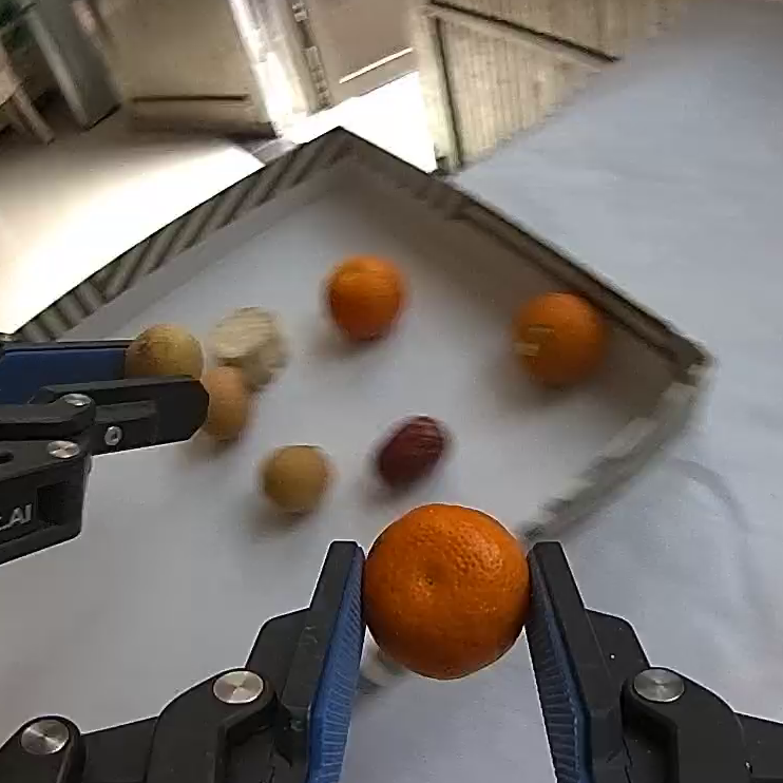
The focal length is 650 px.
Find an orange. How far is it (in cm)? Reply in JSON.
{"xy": [447, 584], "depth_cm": 10.5}
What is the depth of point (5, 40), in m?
2.094
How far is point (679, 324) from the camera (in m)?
0.247
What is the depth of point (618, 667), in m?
0.082
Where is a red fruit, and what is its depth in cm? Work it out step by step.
Position in the image: (418, 441)
Edge pixels: (382, 480), (438, 423)
Apparent span = √((438 − 382)² + (480 − 423)²) = 80 px
True span ≈ 2.6 cm
Depth = focal length × true span / apparent span = 650 × 2.6 / 80 = 21.1 cm
